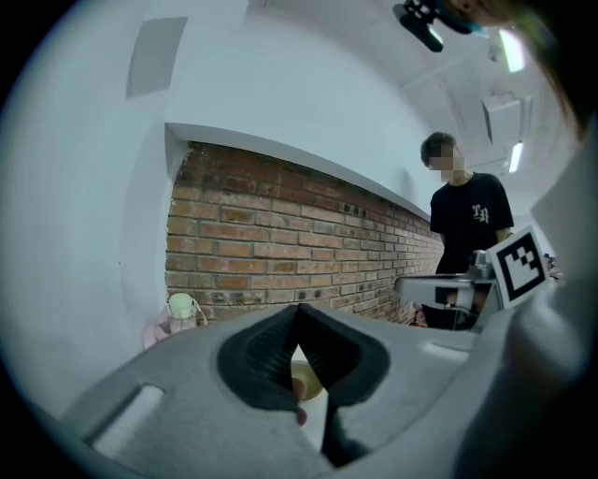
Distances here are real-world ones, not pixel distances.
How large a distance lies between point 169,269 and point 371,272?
3.113 ft

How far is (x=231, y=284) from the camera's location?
456mm

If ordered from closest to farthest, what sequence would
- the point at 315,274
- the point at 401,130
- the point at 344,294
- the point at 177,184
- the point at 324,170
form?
1. the point at 177,184
2. the point at 324,170
3. the point at 315,274
4. the point at 344,294
5. the point at 401,130

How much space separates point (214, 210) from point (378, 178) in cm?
69.8

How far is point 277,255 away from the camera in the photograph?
53.1 cm

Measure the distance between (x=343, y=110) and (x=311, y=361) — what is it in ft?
2.588

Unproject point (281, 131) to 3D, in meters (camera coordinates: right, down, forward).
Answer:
(-0.053, -0.329, 0.373)

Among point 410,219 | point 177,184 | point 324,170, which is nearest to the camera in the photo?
point 177,184

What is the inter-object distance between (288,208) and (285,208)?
0.012 meters

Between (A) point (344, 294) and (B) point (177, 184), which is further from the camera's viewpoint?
(A) point (344, 294)

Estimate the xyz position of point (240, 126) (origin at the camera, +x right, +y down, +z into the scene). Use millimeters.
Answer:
(-165, -316, 321)

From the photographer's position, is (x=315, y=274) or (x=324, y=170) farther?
(x=315, y=274)

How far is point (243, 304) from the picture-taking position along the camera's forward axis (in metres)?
0.473

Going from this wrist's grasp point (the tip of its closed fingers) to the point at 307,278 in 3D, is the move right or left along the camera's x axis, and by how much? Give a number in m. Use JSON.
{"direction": "right", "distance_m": 0.030}

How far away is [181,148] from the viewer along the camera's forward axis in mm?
353

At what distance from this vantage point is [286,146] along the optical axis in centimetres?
39.5

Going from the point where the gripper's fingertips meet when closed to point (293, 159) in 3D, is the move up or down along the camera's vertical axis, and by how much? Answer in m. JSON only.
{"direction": "up", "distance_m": 0.340}

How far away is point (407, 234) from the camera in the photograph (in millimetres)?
995

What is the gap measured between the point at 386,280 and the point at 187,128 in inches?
48.11

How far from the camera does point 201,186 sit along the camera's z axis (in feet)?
1.355

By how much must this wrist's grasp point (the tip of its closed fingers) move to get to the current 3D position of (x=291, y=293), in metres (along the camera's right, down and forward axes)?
(-0.036, 0.171, 0.443)

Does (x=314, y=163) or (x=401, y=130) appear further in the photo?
(x=401, y=130)

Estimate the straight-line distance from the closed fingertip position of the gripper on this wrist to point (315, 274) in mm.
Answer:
506

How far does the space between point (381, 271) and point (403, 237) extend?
1.263 feet

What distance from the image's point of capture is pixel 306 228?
583 mm

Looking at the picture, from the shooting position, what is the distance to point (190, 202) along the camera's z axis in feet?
1.307

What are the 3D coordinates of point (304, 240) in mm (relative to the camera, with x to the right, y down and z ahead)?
(21, 11, 579)
